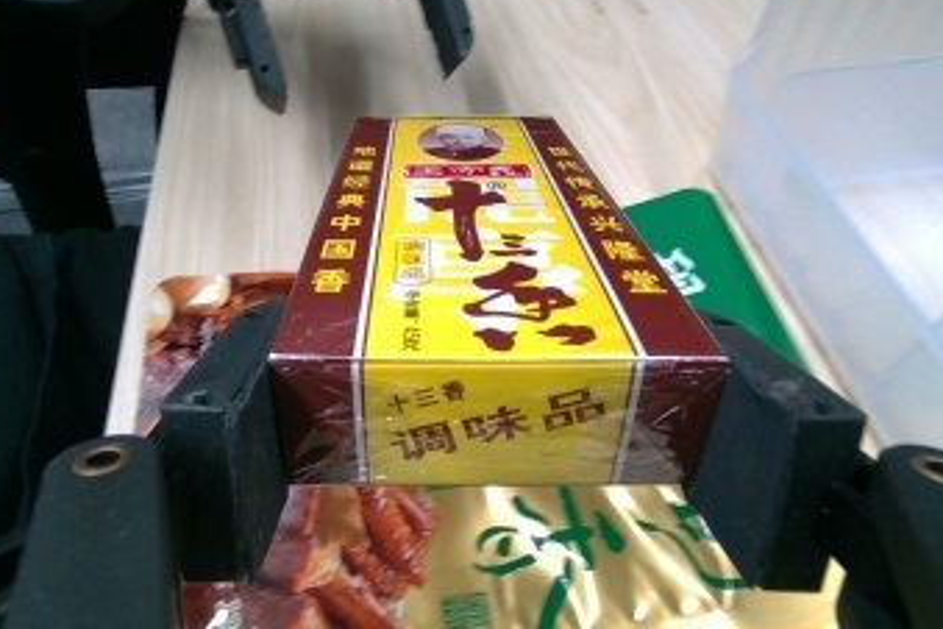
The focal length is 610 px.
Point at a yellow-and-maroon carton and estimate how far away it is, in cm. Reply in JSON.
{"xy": [496, 354], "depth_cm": 7.8}
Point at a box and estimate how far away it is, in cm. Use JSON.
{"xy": [863, 154], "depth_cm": 25.6}
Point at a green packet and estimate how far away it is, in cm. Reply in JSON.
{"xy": [680, 221], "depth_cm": 24.2}
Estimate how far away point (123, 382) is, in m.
0.22
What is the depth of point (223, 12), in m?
0.22
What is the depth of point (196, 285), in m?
0.24
